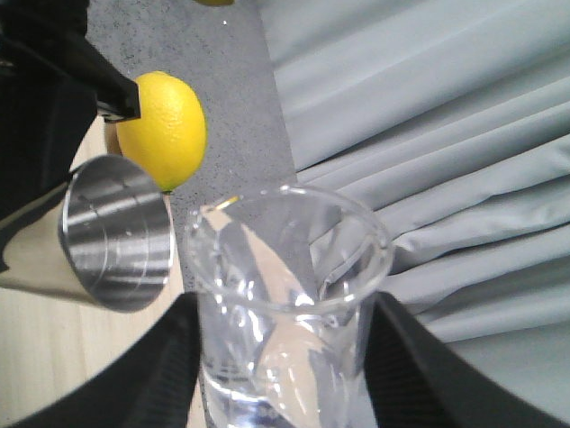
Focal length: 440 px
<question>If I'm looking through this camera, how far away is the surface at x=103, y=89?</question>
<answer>Approx. 0.194 m.</answer>
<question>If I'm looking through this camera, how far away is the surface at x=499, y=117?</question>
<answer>Approx. 0.557 m.</answer>
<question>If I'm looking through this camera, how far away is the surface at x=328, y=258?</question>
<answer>Approx. 0.121 m.</answer>
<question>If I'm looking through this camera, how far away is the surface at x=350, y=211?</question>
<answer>Approx. 0.114 m.</answer>
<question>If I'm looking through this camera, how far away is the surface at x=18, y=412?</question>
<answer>Approx. 0.217 m.</answer>
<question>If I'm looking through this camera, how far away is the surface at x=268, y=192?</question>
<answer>Approx. 0.116 m.</answer>
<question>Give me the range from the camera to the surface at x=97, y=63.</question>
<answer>Approx. 0.180 m.</answer>
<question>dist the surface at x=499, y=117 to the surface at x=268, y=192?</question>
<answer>Approx. 0.533 m.</answer>
